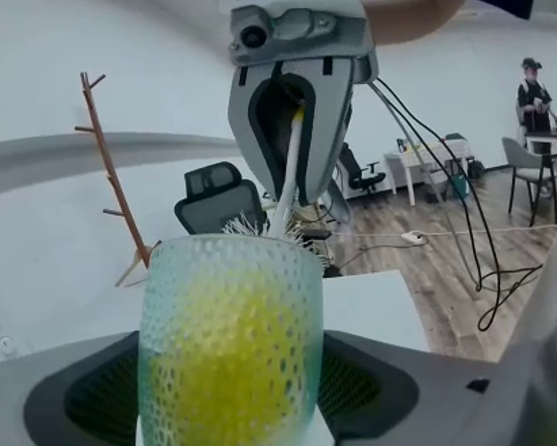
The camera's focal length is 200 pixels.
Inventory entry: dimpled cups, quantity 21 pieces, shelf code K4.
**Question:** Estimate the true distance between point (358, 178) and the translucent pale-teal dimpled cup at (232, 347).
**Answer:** ~373.2 centimetres

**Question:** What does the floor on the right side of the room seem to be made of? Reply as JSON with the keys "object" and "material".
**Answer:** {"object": "floor", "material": "wood or wood-look planks"}

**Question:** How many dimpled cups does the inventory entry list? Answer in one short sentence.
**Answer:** The entry lists 21 pieces.

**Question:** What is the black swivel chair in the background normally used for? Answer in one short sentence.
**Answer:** It is normally used for sitting at a desk.

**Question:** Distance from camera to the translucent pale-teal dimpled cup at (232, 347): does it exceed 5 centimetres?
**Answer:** yes

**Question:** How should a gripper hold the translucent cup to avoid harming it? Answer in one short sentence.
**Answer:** Hold it by its sides with gentle, even pressure so it doesn't crack or slip.

